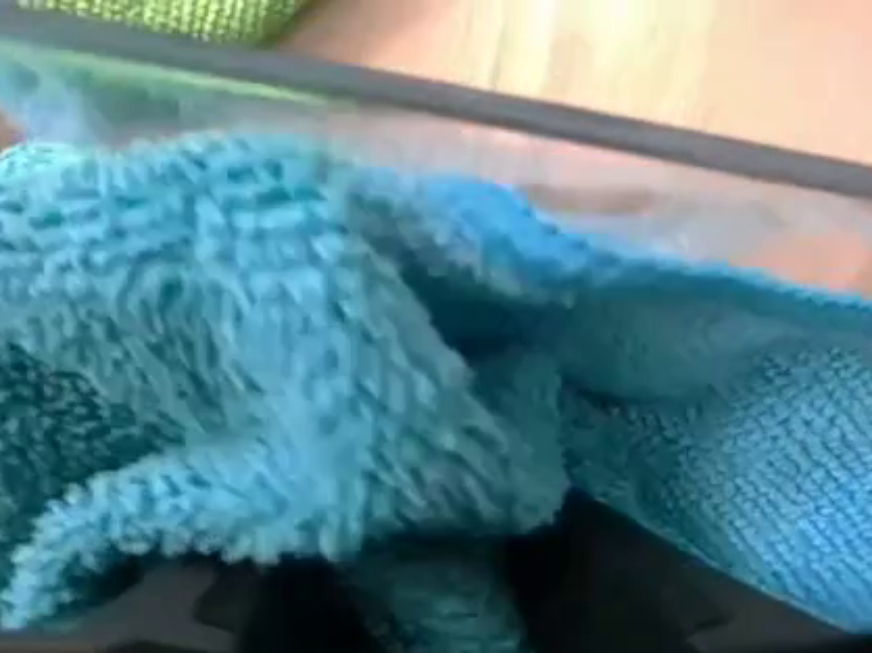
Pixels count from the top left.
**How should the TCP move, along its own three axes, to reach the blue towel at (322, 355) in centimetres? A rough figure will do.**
1 centimetre to the left, then 3 centimetres up, then 3 centimetres back

